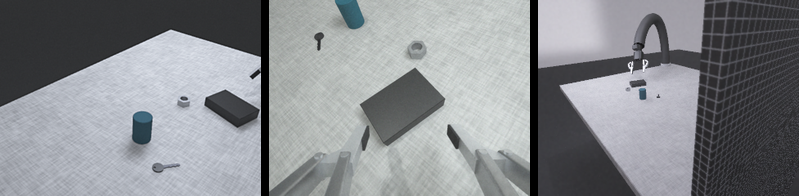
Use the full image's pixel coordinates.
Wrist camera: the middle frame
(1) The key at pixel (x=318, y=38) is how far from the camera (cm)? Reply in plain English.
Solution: The key at pixel (x=318, y=38) appears at a camera distance of 29.4 cm.
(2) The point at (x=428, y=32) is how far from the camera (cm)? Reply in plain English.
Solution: The point at (x=428, y=32) appears at a camera distance of 26.4 cm.
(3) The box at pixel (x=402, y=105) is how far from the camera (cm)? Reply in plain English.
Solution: The box at pixel (x=402, y=105) appears at a camera distance of 18.8 cm.
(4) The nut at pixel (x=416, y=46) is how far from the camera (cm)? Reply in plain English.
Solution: The nut at pixel (x=416, y=46) appears at a camera distance of 24.6 cm.
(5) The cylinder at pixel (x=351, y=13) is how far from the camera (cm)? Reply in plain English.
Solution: The cylinder at pixel (x=351, y=13) appears at a camera distance of 26.6 cm.
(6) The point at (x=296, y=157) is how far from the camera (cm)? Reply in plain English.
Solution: The point at (x=296, y=157) appears at a camera distance of 20.2 cm.
